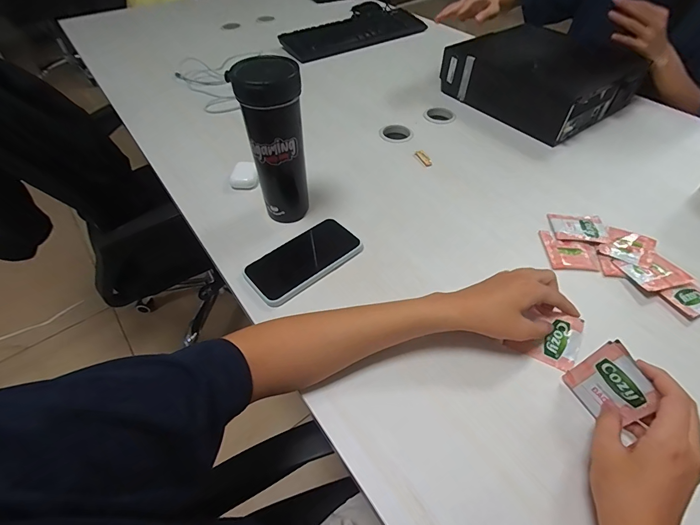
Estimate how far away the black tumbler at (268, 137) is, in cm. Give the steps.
Edge pixels: (252, 56), (303, 217)
Actual size ≈ 23.6 cm
Size in the image = √((303 − 252)² + (217 − 56)²) = 169 px
Focal length ≈ 370 px
Depth = focal length × actual size / size in the image = 370 × 23.6 / 169 = 51.7 cm
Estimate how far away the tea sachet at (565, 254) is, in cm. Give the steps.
Edge pixels: (538, 231), (600, 270)
Actual size ≈ 10.5 cm
Size in the image = √((600 − 538)² + (270 − 231)²) = 73 px
Depth = focal length × actual size / size in the image = 370 × 10.5 / 73 = 53.2 cm
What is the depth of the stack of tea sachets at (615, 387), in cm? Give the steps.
Edge pixels: (589, 355), (638, 421)
Actual size ≈ 8.2 cm
Size in the image = √((638 − 589)² + (421 − 355)²) = 82 px
Depth = focal length × actual size / size in the image = 370 × 8.2 / 82 = 37.0 cm
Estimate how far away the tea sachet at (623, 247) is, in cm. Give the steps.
Edge pixels: (607, 231), (656, 245)
Actual size ≈ 7.3 cm
Size in the image = √((656 − 607)² + (245 − 231)²) = 51 px
Depth = focal length × actual size / size in the image = 370 × 7.3 / 51 = 53.0 cm
